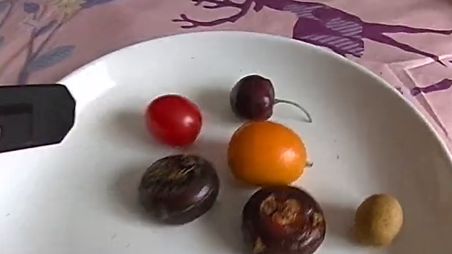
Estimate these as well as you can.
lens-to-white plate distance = 22 cm
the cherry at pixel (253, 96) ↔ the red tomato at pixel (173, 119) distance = 5 cm
